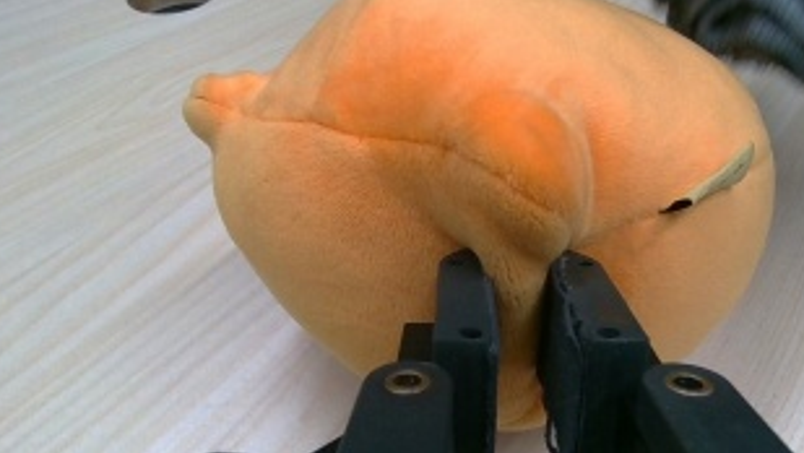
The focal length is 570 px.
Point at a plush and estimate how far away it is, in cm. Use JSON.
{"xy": [485, 115], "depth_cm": 9.2}
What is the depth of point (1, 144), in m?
0.243
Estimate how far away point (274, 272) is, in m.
0.119
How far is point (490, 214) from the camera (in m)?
0.095
